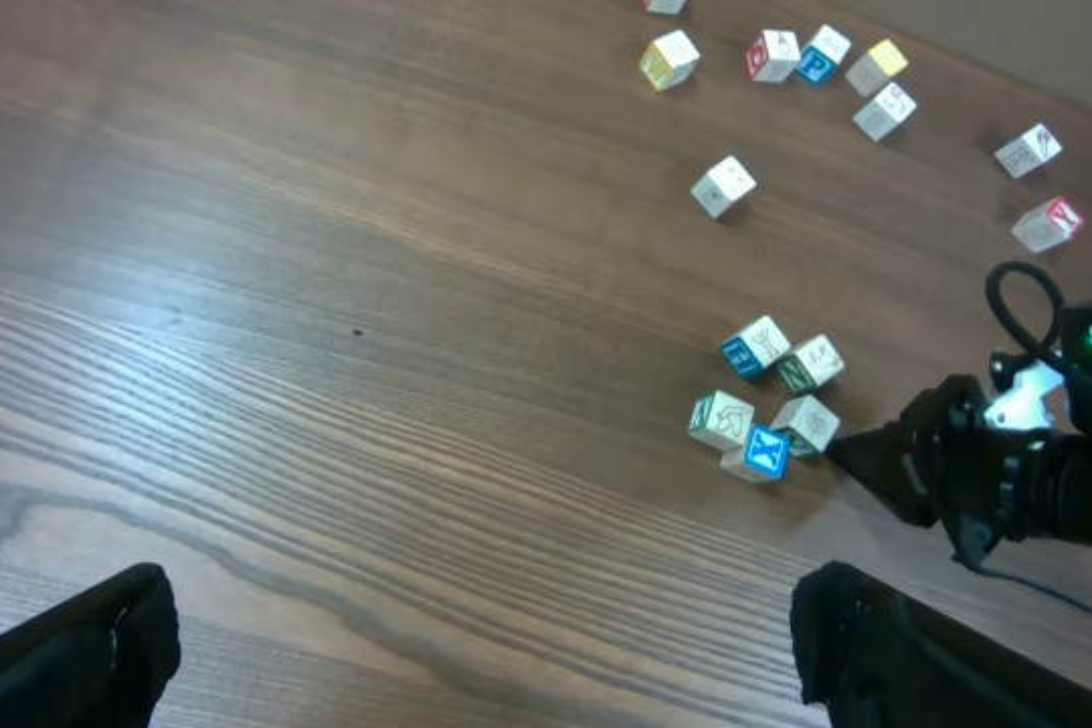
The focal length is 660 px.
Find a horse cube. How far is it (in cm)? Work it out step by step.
Position in the image: (759, 344)
Edge pixels: (733, 364), (779, 331)
Apparent span = √((779 − 733)² + (364 − 331)²) = 57 px
Physical span ≈ 3.9 cm
Distance from the camera = focal length × physical span ÷ apparent span = 660 × 3.9 ÷ 57 = 45.2 cm
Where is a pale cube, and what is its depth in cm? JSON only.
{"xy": [1036, 148], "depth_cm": 57.5}
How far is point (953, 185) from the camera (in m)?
0.579
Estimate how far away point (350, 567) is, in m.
0.402
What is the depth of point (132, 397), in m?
0.407
